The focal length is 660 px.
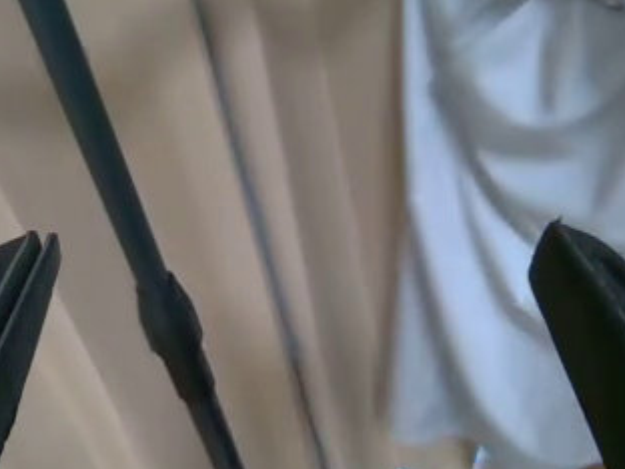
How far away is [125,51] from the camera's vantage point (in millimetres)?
531

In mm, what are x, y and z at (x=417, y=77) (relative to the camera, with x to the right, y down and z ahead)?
(92, -142, 615)

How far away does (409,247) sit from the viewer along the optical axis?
29.50 inches

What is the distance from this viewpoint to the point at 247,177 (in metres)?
0.604

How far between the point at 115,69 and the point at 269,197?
7.04 inches

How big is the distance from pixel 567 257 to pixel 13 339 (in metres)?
0.122

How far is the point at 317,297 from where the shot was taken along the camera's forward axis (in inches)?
28.26

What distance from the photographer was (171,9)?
0.507 m

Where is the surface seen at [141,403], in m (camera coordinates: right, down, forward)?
(-0.199, 0.195, 0.734)

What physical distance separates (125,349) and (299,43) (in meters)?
0.365

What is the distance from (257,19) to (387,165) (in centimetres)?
22.8

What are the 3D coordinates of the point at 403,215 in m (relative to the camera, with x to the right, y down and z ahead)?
(0.095, -0.021, 0.724)

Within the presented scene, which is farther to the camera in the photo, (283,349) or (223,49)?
(283,349)

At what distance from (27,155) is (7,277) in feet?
1.475

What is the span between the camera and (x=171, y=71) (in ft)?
1.764

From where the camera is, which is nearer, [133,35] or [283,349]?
[133,35]

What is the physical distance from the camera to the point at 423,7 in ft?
1.911

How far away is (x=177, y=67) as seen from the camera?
53.5cm

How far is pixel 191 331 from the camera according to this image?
1.196 ft

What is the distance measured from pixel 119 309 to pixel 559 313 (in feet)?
1.882
